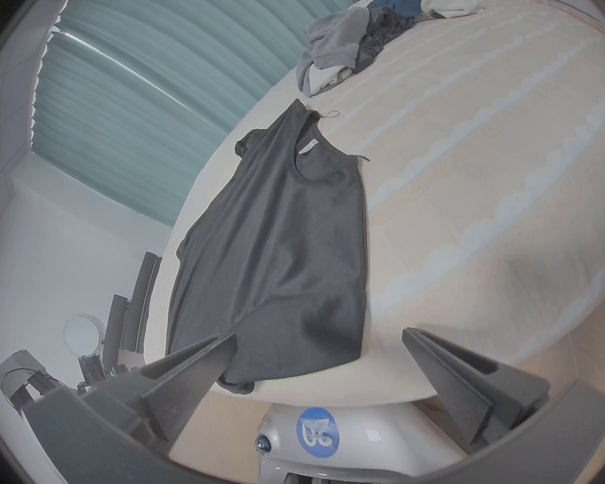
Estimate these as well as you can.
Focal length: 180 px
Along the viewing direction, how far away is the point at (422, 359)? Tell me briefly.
The range from the camera to the point at (422, 359) is 6.7 centimeters.
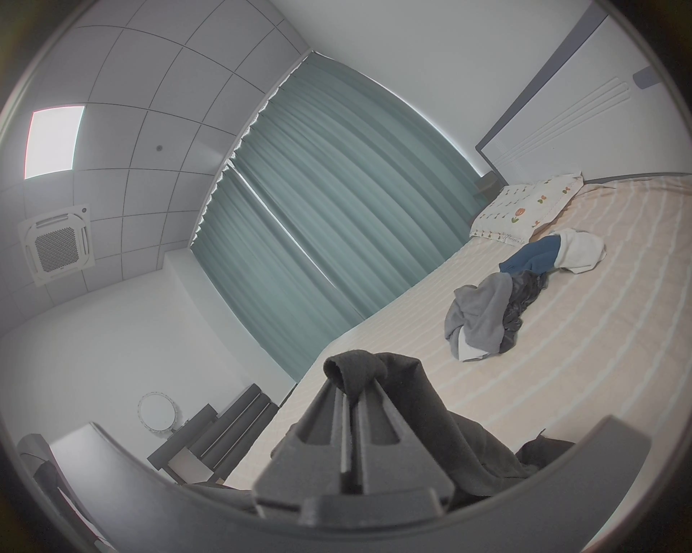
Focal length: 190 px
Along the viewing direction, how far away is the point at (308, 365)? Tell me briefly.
The range from the camera to the point at (308, 365) is 236.2 centimeters.
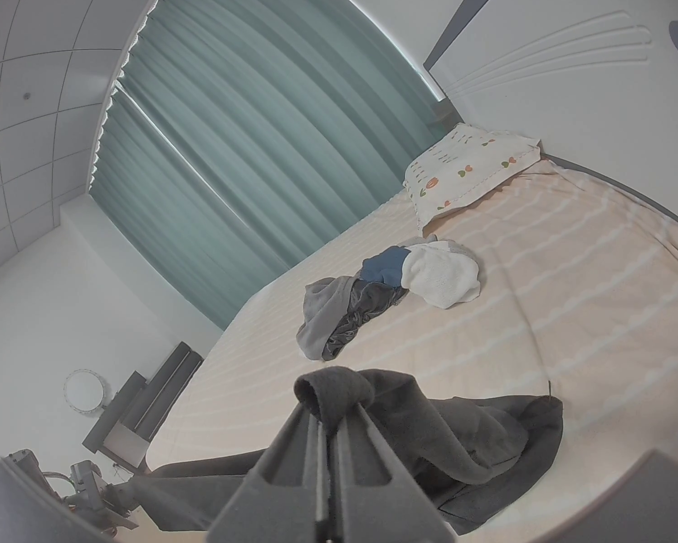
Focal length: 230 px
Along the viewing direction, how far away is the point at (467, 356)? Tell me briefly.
The range from the camera to the point at (467, 356) is 32.9 centimeters.
